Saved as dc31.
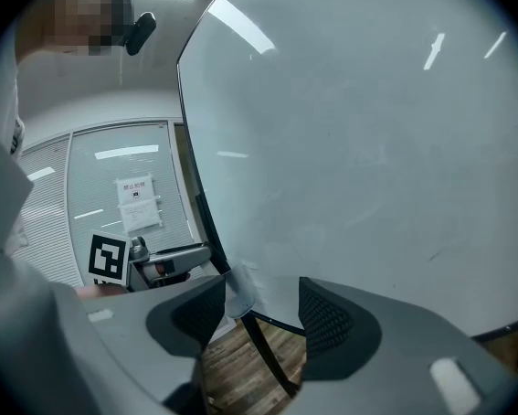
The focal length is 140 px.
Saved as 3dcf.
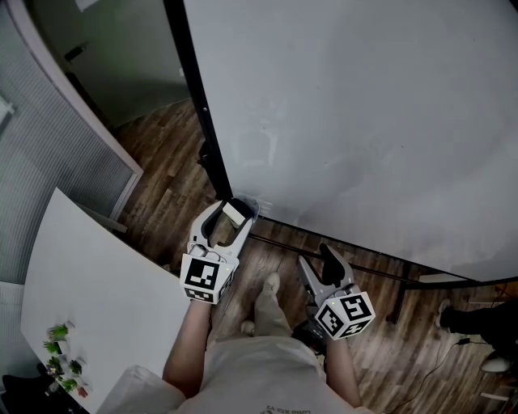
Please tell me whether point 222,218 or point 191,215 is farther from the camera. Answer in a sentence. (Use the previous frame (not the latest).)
Measured from the camera, the farther of point 222,218 and point 191,215 is point 191,215.

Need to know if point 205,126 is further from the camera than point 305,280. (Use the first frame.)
Yes.

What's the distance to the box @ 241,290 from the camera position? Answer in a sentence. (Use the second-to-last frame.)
The z-distance from the camera to the box @ 241,290 is 23.2 cm.

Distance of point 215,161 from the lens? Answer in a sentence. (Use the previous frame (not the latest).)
Point 215,161 is at a depth of 25.8 cm.

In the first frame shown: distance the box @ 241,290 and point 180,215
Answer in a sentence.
The actual distance between the box @ 241,290 and point 180,215 is close to 121.9 cm.

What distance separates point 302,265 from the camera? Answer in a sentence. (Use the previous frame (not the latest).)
Point 302,265 has a depth from the camera of 16.7 cm.

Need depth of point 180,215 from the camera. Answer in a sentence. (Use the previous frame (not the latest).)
Relative to the camera, point 180,215 sits at a depth of 121.6 cm.

